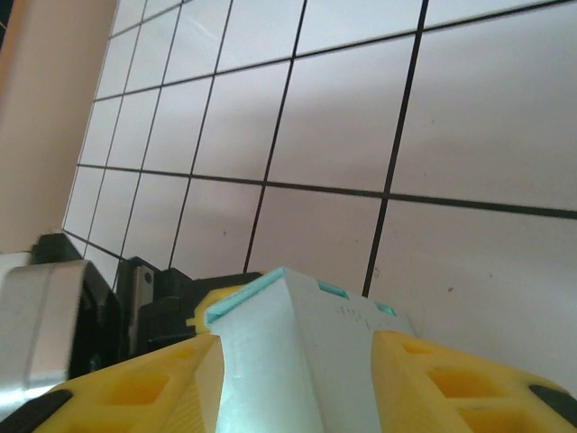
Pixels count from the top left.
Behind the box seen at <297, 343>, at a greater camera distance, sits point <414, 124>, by 93 millimeters.
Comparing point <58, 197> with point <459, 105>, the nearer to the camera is point <459, 105>.
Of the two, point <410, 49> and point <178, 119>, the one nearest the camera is point <410, 49>.
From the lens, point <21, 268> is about 110 millimeters away.
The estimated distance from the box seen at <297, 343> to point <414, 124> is 148 millimeters.
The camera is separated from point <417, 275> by 186 millimeters.
